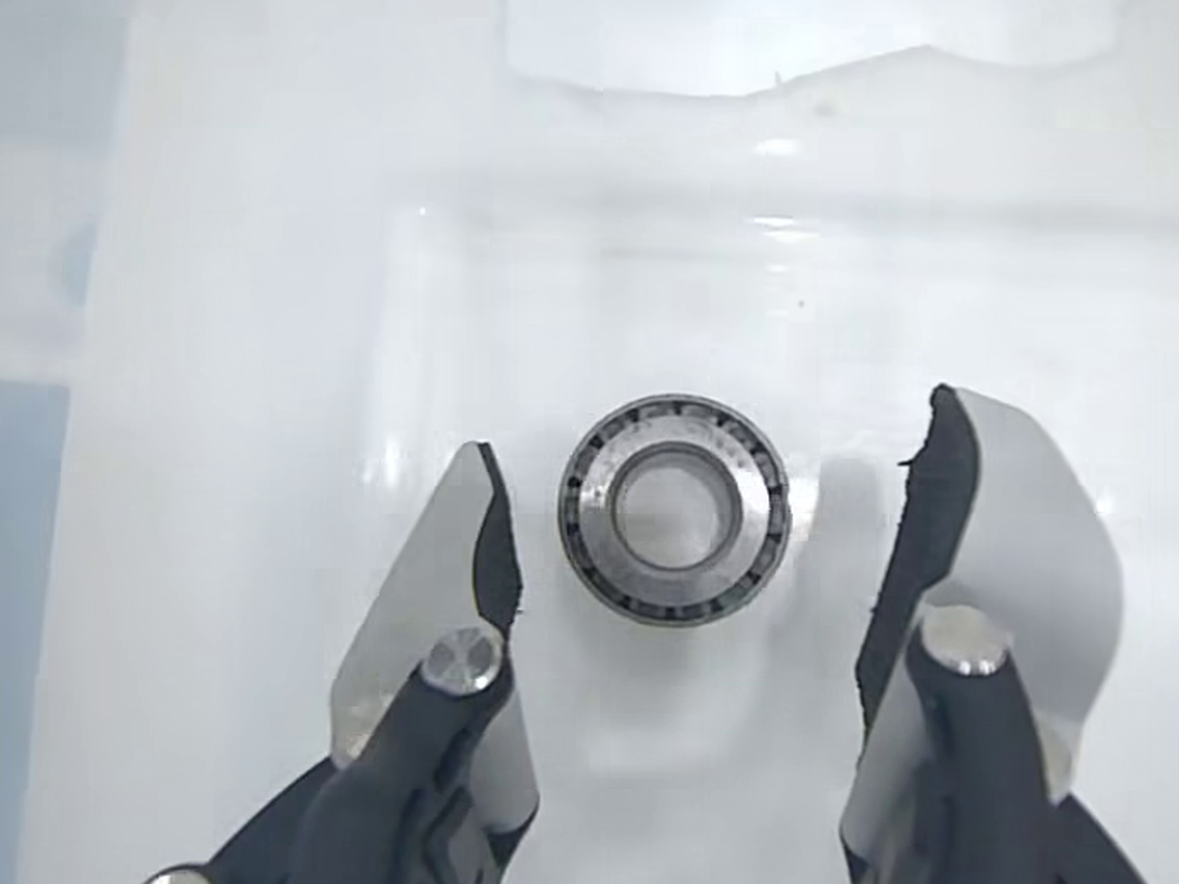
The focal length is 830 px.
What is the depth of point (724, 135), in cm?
13.7
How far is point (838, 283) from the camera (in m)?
0.152
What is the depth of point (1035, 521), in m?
0.090
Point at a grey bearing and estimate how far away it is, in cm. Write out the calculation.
Position in the image: (676, 521)
Endpoints: (559, 510), (788, 510)
Size in pixels = 788 - 559 = 229 px
Real size ~ 3.9 cm
Depth = focal length * real size / size in pixels = 830 * 3.9 / 229 = 14.1 cm
